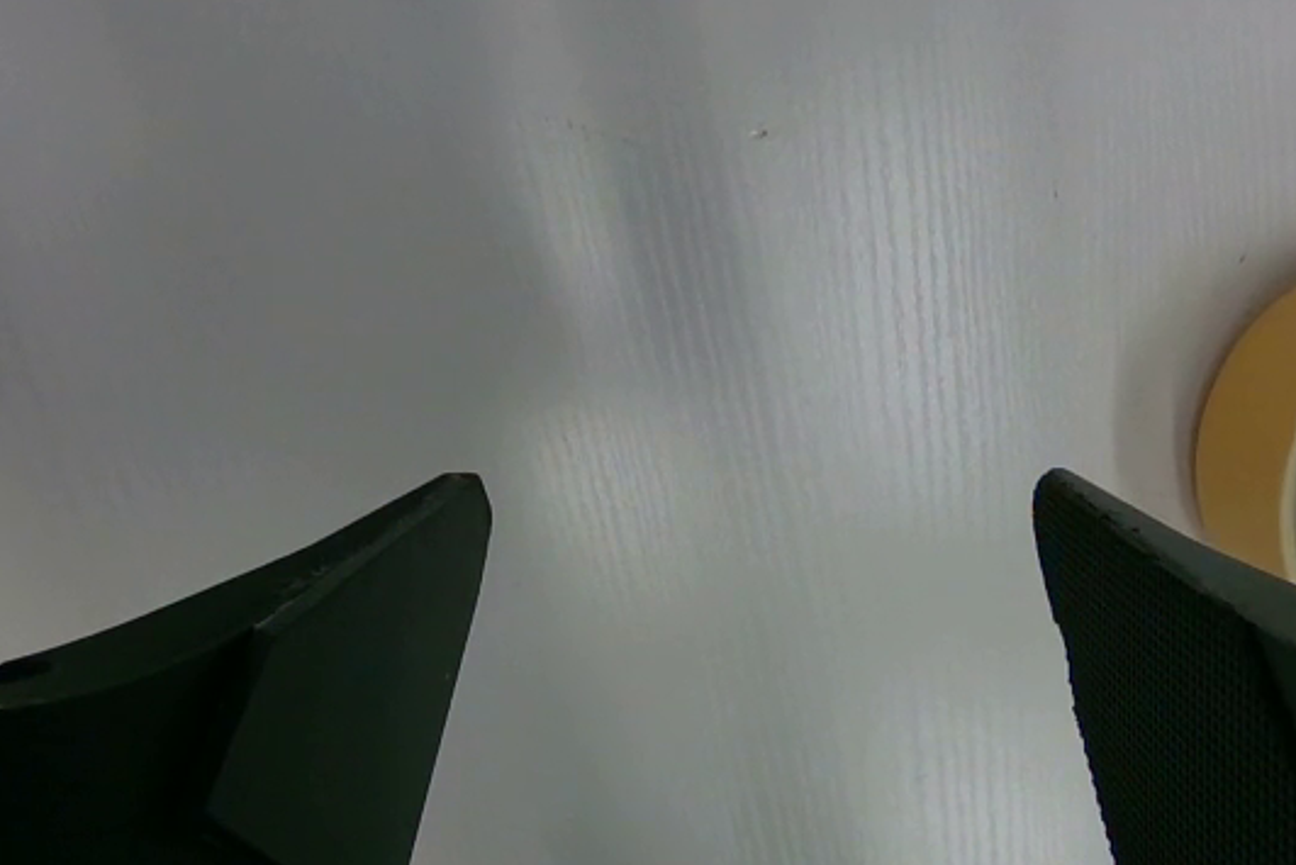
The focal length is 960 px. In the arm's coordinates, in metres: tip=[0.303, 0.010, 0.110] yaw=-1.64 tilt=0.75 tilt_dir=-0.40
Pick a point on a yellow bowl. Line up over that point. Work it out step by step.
Yellow bowl: at (1258, 434)
Spot straight below the gripper: (648, 390)
Gap right in the picture ≈ 0.170 m
Gap up in the picture ≈ -0.019 m
Picture right, in the arm's axes = (cos(yaw), sin(yaw)) = (cos(-1.64), sin(-1.64)) = (-0.069, -0.998)
Picture up, in the arm's axes = (-sin(yaw), cos(yaw)) = (0.998, -0.069)
Move = gap right · picture right + gap up · picture up = 0.170 · (-0.069, -0.998) + (-0.019) · (0.998, -0.069) = (-0.031, -0.168) m
Goal = tip + move = (0.303, 0.010) + (-0.031, -0.168) = (0.272, -0.158) m
Length of the move = √((-0.031)² + (-0.168)²) = 0.171 m
Lined up before the move (within 0.02 m)? 0.171 ≥ 0.02, so no
